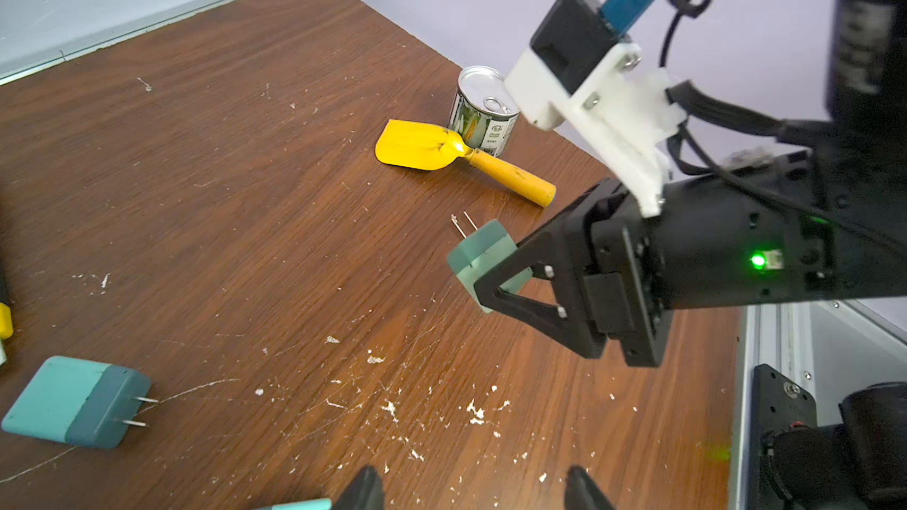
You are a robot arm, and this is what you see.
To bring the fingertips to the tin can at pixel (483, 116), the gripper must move 1.7 centimeters to the right, 5.5 centimeters up and 33.6 centimeters forward.
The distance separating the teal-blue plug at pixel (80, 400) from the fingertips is 23.9 centimeters.
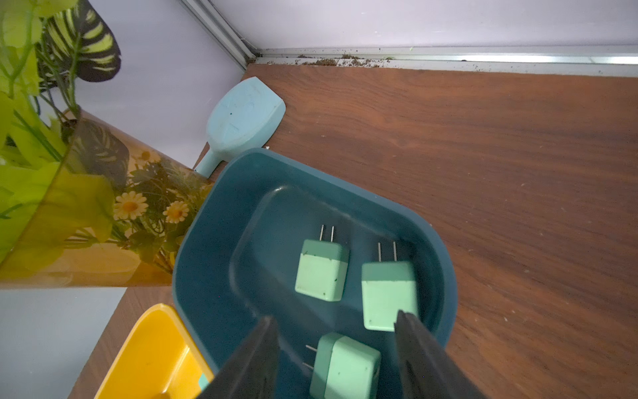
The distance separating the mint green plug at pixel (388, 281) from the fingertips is 9.1 centimeters.
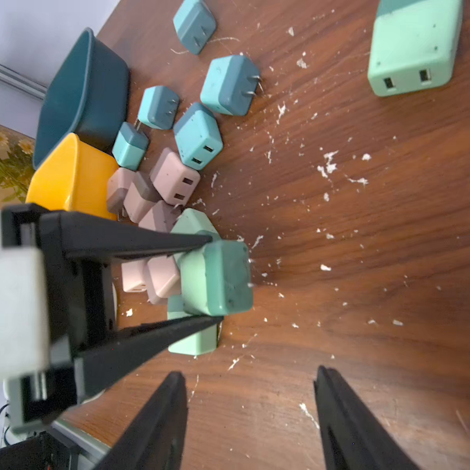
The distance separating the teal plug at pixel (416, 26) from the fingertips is 19.0 centimeters.
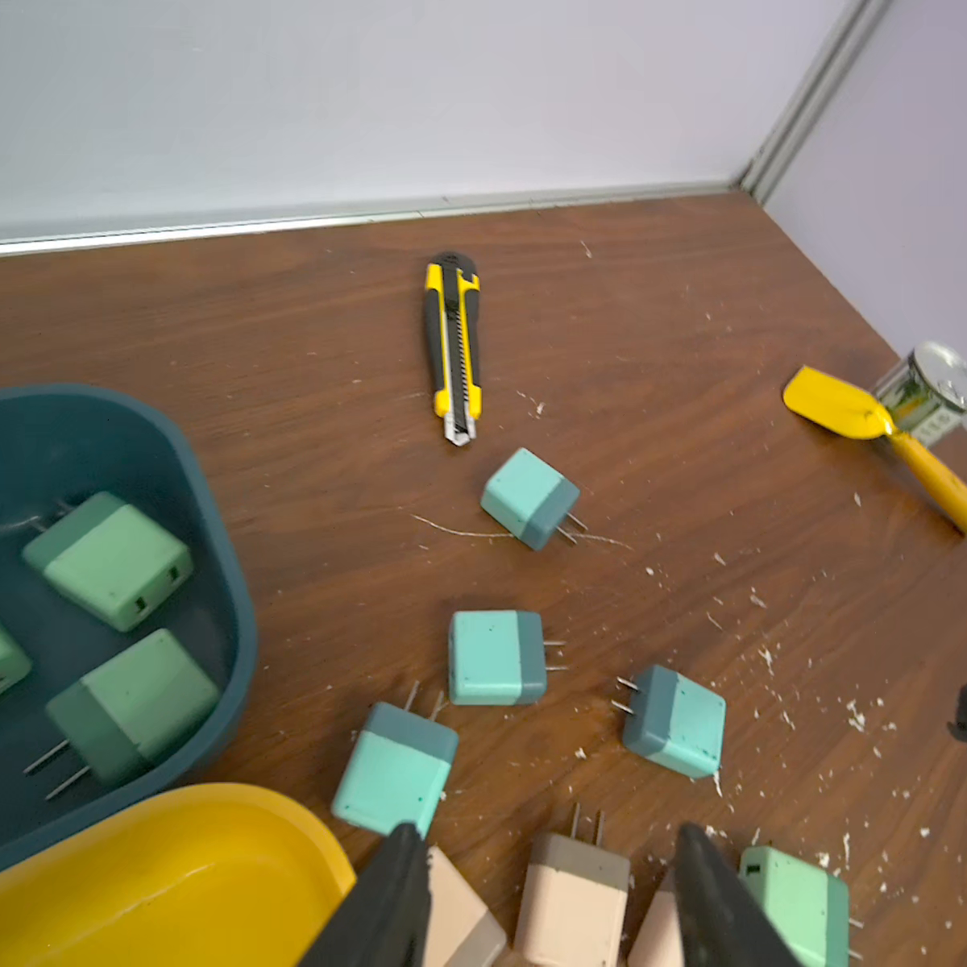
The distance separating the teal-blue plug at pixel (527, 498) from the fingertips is 23.1 centimeters.
